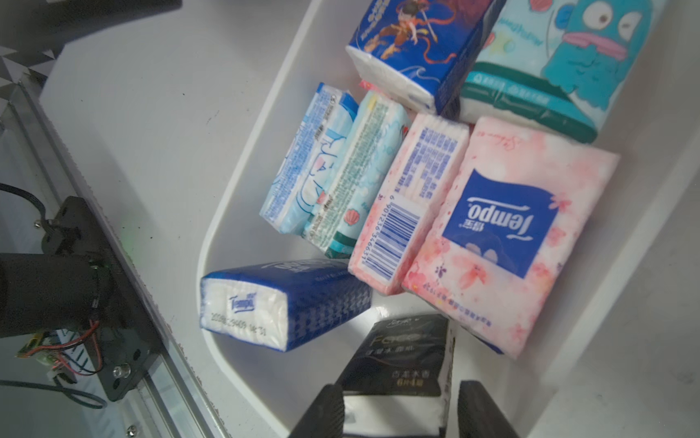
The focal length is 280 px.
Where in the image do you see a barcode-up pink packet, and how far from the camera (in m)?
(408, 209), 0.112 m

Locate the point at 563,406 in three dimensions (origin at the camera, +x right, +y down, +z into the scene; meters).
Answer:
(0.108, 0.088, 0.125)

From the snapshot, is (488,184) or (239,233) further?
(239,233)

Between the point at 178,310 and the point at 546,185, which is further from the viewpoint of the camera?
the point at 178,310

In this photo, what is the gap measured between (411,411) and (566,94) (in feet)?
0.371

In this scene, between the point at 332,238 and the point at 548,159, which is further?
the point at 332,238

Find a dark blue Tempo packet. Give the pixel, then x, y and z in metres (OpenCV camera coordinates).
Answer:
(285, 307), at (-0.024, 0.031, 0.104)

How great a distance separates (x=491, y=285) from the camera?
0.297 feet

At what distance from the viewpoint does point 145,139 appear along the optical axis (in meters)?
0.287

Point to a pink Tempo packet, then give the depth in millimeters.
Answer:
(506, 234), 91 millimeters

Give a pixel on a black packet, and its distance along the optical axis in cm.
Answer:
(399, 348), 12.1 cm

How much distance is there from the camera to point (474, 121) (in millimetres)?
118

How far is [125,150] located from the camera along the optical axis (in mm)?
297

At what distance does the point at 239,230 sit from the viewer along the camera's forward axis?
15.4cm

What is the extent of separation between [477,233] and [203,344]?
0.748ft

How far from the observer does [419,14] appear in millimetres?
119

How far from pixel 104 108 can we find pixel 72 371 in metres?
0.246

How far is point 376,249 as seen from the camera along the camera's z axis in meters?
0.115

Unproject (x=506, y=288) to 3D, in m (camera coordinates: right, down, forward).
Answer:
(0.053, 0.022, 0.088)

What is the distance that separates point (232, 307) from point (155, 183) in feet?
0.709

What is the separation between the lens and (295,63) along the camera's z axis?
0.145 meters
